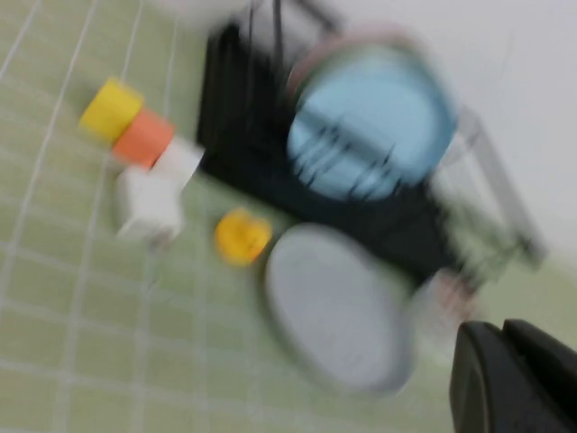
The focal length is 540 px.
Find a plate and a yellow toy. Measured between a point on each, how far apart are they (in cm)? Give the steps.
Plate: at (339, 317), depth ≈ 54.9 cm
Yellow toy: at (243, 234), depth ≈ 48.6 cm
Gap across the image ≈ 12.5 cm
Depth gap = 54.9 − 48.6 = 6.3 cm
Distance = √(gap across the image² + depth gap²) = √(12.5² + 6.3²) = 14.0 cm
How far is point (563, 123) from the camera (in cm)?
87.5
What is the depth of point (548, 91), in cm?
82.3
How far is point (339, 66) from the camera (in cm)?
56.6
